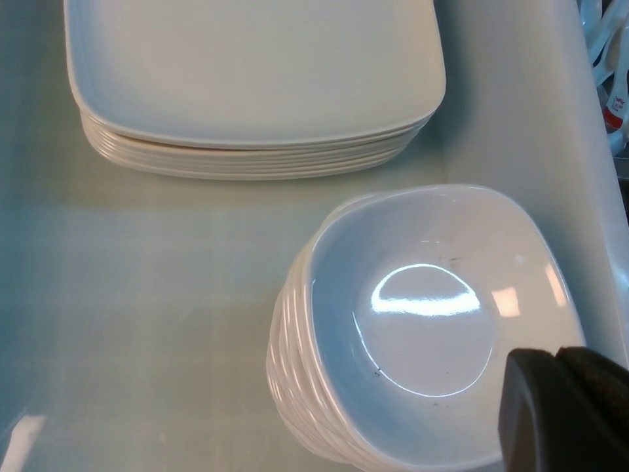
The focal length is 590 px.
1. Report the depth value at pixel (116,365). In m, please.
0.375 meters
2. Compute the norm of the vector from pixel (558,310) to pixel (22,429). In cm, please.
30.8 centimeters
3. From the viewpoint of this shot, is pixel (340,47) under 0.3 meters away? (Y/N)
N
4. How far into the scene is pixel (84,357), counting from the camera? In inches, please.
14.7 inches
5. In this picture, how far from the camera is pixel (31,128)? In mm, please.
419 millimeters
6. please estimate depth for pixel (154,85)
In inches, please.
14.1 inches
